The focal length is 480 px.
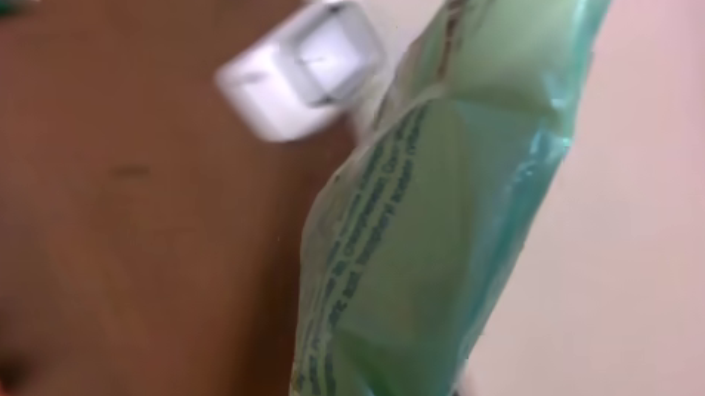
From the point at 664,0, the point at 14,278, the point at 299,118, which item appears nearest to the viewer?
the point at 14,278

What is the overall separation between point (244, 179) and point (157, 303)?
0.454 ft

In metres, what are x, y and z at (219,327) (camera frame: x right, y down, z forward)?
(-0.120, 0.117, 0.432)

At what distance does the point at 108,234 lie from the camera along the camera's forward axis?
14.99 inches

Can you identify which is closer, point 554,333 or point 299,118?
point 299,118

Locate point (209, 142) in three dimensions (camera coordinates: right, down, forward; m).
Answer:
(-0.131, -0.050, 0.446)

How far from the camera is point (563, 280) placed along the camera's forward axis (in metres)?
0.509

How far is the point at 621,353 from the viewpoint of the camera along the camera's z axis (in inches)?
19.75

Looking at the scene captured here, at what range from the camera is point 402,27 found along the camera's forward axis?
0.506 metres

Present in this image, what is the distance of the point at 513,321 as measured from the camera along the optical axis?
0.578 meters

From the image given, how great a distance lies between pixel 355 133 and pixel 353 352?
507 millimetres

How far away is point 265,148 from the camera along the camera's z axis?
486mm

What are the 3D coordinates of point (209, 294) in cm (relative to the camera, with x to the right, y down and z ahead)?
(-12.8, 8.7, 42.9)

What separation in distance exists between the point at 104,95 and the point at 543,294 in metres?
0.479

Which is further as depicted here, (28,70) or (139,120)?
(139,120)

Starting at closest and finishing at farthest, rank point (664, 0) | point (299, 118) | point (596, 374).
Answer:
1. point (664, 0)
2. point (299, 118)
3. point (596, 374)

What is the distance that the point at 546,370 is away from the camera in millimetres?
579

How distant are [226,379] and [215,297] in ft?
0.246

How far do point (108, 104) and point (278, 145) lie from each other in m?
0.160

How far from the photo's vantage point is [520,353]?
59.3 cm

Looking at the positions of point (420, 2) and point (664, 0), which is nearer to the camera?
point (664, 0)

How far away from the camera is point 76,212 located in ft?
1.204

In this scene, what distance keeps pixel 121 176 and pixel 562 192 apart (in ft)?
1.314
